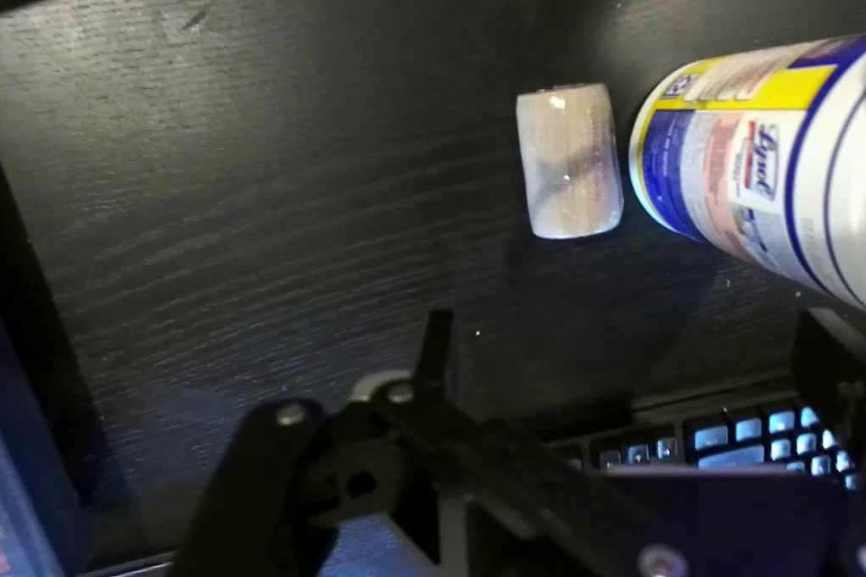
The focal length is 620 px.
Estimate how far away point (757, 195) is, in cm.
24.3
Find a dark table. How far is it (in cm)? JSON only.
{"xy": [262, 178], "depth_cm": 33.3}
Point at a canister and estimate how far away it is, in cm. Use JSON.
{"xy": [745, 152], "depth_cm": 24.9}
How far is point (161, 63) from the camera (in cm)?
31.1
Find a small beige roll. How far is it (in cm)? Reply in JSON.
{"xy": [569, 161], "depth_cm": 34.0}
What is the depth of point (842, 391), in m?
0.137
